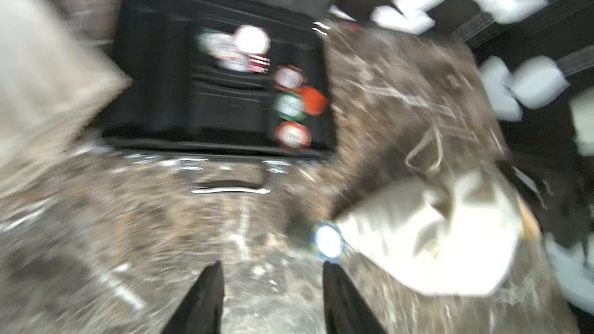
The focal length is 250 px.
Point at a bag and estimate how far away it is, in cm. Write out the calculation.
Position in the image: (440, 238)
Opposite edges: (357, 250), (521, 226)
Size in the image = sqrt((521 - 357)^2 + (250 - 226)^2) = 166 px
True size ≈ 19.6 cm
Depth = focal length * true size / size in the image = 250 * 19.6 / 166 = 29.5 cm
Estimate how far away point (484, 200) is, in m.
0.28
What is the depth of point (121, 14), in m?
0.29
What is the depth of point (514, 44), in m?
0.62
